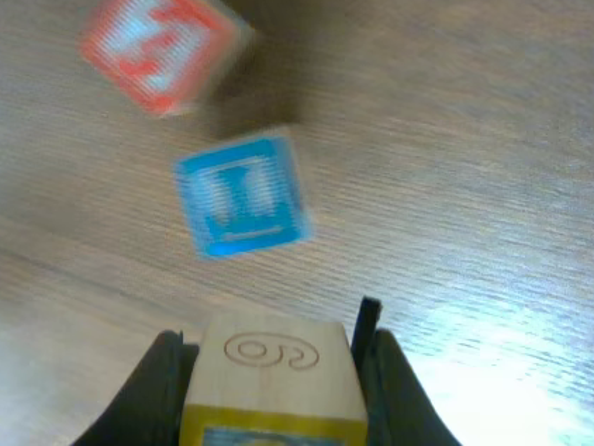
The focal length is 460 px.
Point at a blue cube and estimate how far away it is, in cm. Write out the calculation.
Pixel: (241, 192)
Endpoints: (184, 208), (298, 185)
Apparent size = √((298 − 184)² + (208 − 185)²) = 116 px
Actual size ≈ 3.3 cm
Distance = focal length × actual size / apparent size = 460 × 3.3 / 116 = 13.1 cm
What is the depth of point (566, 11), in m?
0.123
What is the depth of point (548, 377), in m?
0.149
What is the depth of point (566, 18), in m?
0.123
